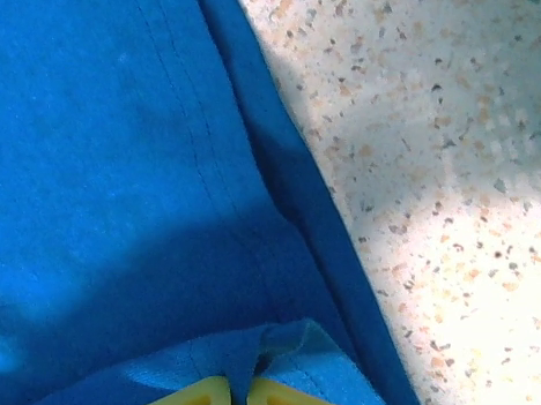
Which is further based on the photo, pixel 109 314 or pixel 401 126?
pixel 109 314

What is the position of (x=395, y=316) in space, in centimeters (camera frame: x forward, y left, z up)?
(13.4, -3.7, -3.4)

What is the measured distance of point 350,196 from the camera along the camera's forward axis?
0.134 metres

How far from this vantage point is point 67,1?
0.482 feet

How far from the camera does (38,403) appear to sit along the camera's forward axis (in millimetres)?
159

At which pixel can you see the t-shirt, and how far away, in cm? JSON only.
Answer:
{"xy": [35, 182], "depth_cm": 15.6}

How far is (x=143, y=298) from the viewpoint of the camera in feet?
0.489

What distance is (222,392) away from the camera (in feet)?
0.261

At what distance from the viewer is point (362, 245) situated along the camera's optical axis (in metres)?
0.134

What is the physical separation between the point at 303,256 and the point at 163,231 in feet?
0.151

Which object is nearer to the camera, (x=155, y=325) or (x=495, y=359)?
(x=495, y=359)

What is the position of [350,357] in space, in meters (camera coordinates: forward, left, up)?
(0.136, -0.024, -0.047)

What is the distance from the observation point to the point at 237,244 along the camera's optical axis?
141 mm

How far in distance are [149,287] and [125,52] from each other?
0.077 metres

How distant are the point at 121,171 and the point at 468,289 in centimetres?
11.1

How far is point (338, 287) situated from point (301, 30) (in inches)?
2.97

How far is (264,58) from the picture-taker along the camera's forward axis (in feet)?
0.446
